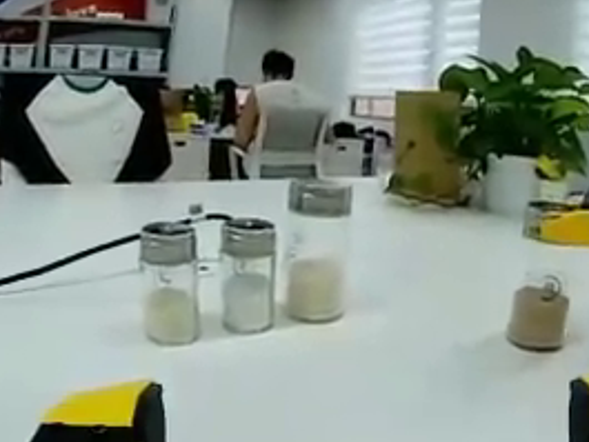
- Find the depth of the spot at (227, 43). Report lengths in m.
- About 5.323 m from the camera.
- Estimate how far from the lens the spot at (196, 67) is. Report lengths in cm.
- Close to 497.7 cm.
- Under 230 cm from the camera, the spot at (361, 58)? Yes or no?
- no
